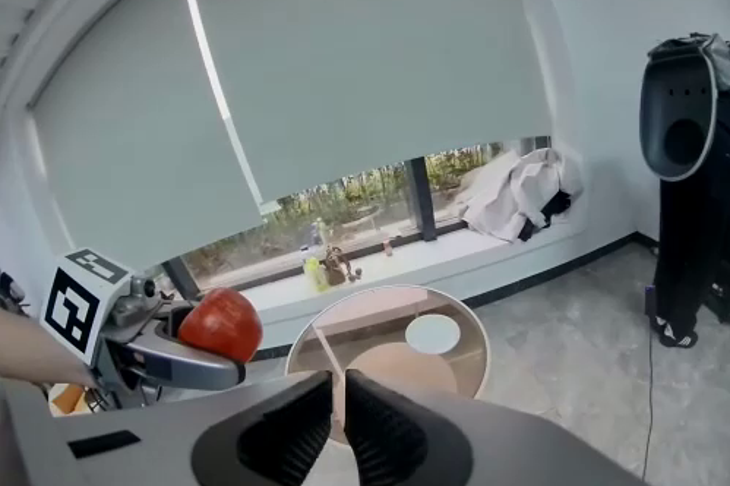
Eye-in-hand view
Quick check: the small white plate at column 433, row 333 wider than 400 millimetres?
No.
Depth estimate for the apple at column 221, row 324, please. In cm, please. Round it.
17 centimetres.
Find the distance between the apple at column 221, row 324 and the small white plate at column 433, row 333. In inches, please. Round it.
25 inches.
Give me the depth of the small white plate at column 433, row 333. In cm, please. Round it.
64 centimetres.
